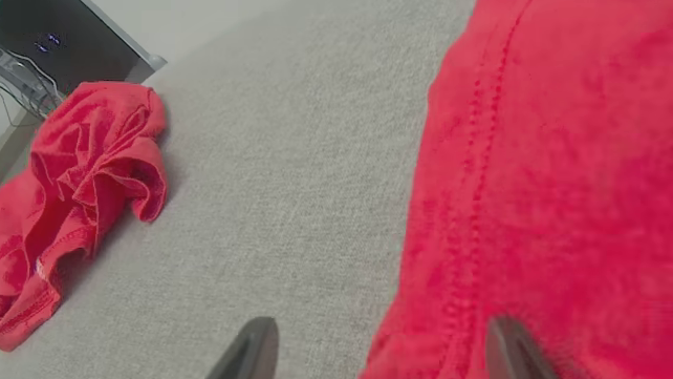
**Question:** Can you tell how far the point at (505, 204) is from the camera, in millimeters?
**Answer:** 94 mm

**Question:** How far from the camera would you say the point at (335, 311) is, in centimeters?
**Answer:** 15 cm

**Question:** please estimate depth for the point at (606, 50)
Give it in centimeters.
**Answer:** 9 cm

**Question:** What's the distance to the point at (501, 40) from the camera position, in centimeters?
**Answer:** 11 cm

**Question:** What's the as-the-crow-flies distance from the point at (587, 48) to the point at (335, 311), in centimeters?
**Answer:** 10 cm

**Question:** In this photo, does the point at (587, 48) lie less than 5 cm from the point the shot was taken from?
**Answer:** nope

